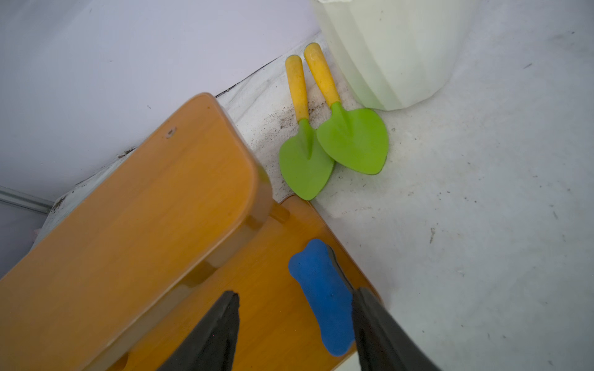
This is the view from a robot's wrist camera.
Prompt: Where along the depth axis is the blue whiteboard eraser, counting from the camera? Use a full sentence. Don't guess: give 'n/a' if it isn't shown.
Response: The depth at the blue whiteboard eraser is 15.3cm.

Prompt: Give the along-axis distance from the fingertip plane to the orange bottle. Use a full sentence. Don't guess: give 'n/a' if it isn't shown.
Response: n/a

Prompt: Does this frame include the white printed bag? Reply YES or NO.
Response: NO.

